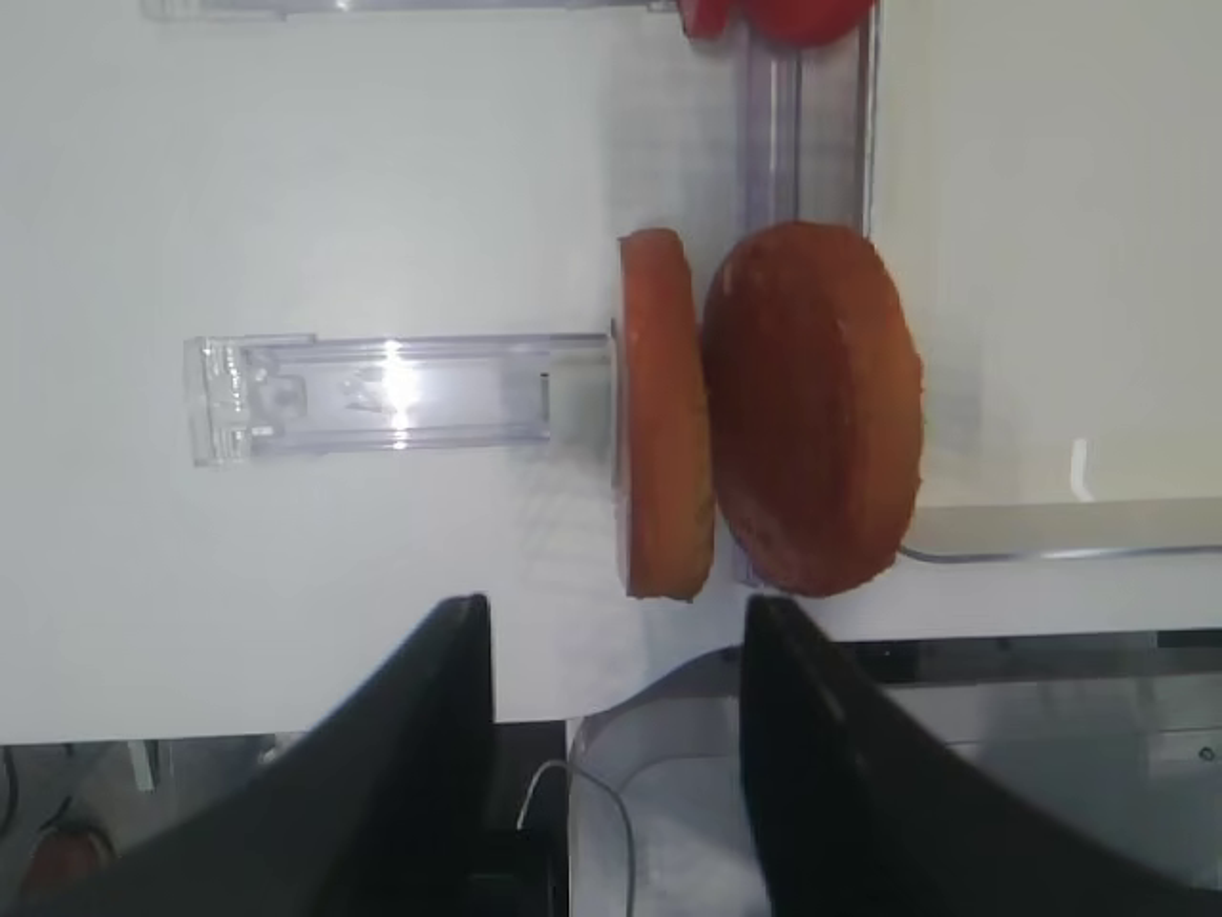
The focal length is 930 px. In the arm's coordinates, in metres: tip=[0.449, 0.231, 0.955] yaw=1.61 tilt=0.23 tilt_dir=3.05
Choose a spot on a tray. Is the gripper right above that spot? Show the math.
Tray: at (1041, 201)
Spot straight below the gripper: (598, 461)
Offset right in the image ~ 0.137 m
Offset up in the image ~ 0.068 m
Image right, in the arm's axes = (cos(yaw), sin(yaw)) = (cos(1.61), sin(1.61)) = (-0.039, 0.999)
Image up, in the arm's axes = (-sin(yaw), cos(yaw)) = (-0.999, -0.039)
Move = offset right * image right + offset up * image up = 0.137 * (-0.039, 0.999) + 0.068 * (-0.999, -0.039) = (-0.073, 0.134) m
Target = tip + move = (0.449, 0.231) + (-0.073, 0.134) = (0.376, 0.365) m
Length of the move = sqrt((-0.073)**2 + 0.134**2) = 0.153 m
Lined up (within 0.02 m)? 0.153 >= 0.02, so no
